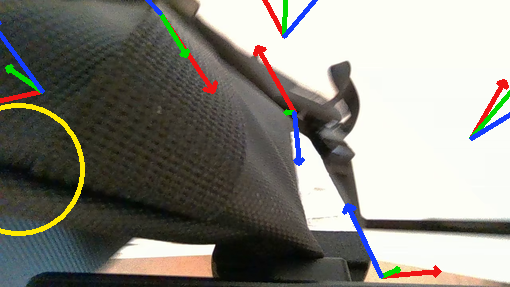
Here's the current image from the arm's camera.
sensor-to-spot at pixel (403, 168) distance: 507 millimeters.
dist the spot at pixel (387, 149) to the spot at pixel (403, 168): 51 millimeters.
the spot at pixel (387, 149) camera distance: 505 millimeters.
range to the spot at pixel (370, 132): 506 millimeters.
